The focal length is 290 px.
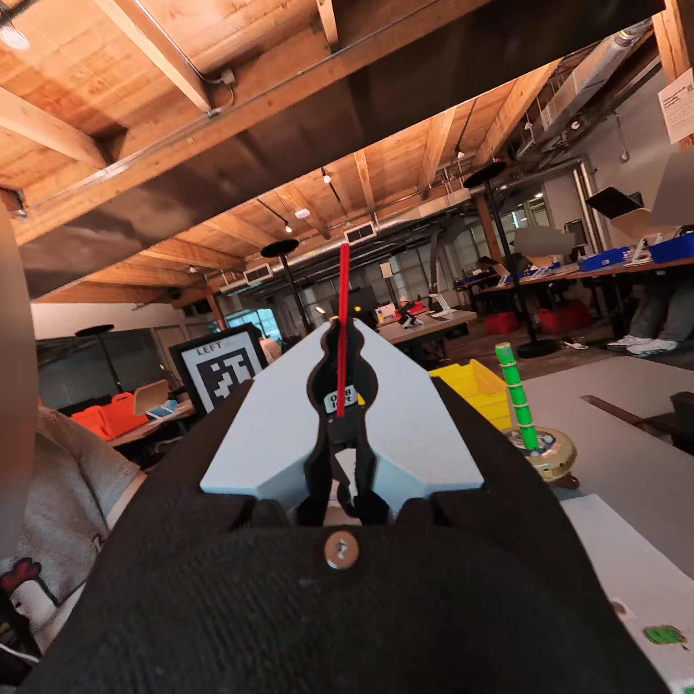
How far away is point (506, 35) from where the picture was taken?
98.12 inches

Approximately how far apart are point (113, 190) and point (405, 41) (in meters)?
3.110

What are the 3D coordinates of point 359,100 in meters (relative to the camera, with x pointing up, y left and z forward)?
(2.331, -0.121, 2.751)

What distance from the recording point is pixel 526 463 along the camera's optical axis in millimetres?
68

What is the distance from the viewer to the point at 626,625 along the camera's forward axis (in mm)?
206

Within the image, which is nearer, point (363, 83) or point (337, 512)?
point (337, 512)

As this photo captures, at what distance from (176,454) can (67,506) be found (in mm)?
408

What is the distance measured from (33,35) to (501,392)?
11.619 ft

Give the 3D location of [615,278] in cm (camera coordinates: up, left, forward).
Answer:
(51.4, -201.9, 218.7)

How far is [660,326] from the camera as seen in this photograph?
2.184 m

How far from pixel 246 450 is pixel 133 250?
4.607 metres

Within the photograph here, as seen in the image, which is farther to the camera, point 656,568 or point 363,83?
point 363,83

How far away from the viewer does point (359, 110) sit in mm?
2843

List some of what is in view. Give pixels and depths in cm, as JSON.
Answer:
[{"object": "silver duct", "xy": [586, 86], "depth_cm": 343.0}]

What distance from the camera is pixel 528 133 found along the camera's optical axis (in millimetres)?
4916

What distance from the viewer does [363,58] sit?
2485mm

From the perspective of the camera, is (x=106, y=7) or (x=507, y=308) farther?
(x=507, y=308)

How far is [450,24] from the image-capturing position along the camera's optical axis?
236.6cm
